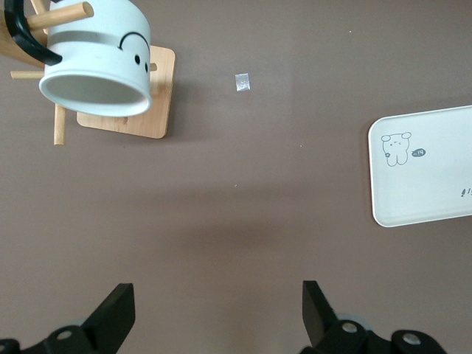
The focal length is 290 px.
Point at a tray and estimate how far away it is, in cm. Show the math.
Pixel: (420, 151)
Edges: (419, 113), (425, 221)
Size in pixels = sqrt((425 - 419)**2 + (221 - 113)**2) = 108 px
Real size ~ 21.9 cm
Distance from the camera = focal length * real size / size in pixels = 290 * 21.9 / 108 = 58.8 cm
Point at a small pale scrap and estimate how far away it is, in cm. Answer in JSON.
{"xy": [243, 85], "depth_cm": 52.4}
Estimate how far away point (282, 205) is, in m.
0.565
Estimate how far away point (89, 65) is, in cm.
23.2
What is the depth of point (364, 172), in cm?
56.0
